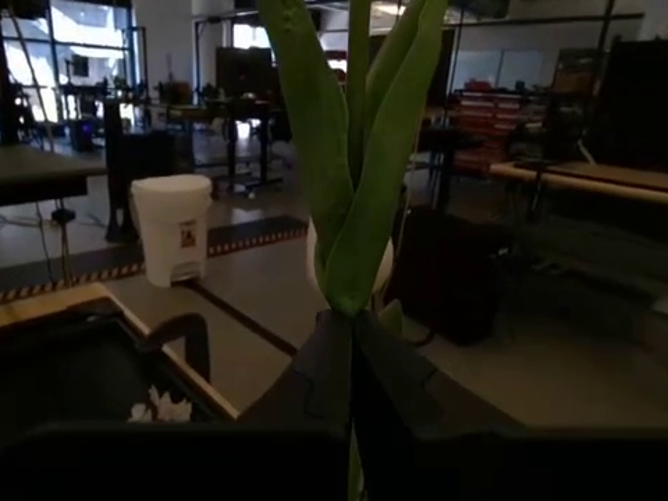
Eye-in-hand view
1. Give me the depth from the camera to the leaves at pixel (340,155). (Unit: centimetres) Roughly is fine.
That's 11 cm.
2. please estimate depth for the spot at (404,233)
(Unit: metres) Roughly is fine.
I'd say 2.42 m.
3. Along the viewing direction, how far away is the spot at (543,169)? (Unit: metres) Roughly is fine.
2.30 m, roughly.
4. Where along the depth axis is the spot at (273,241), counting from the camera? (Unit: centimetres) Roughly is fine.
I'd say 351 cm.
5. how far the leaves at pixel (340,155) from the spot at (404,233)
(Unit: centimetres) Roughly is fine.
Best guess: 235 cm.
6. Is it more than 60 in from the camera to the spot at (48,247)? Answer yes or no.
Yes.
